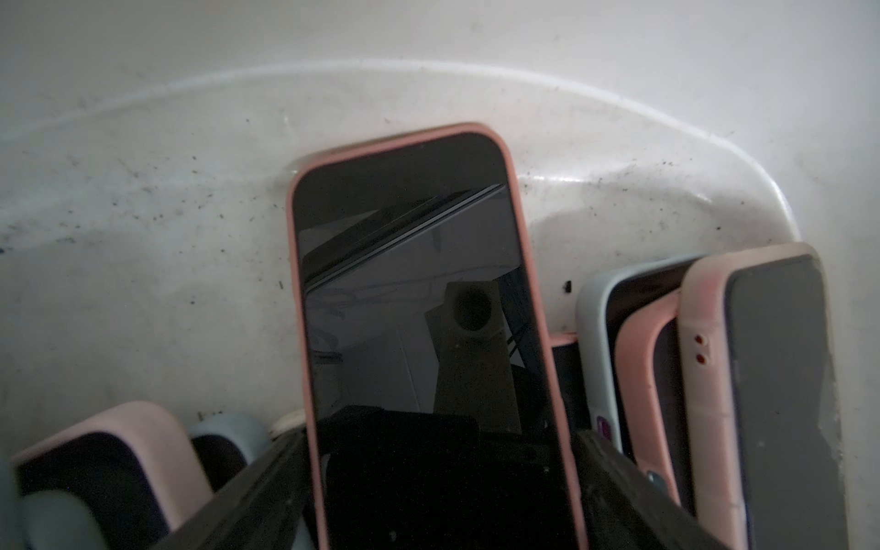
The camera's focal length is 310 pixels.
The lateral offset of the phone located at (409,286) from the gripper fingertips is 0.009 meters left.
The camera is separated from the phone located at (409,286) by 0.093 meters.
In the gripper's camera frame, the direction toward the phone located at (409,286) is up.
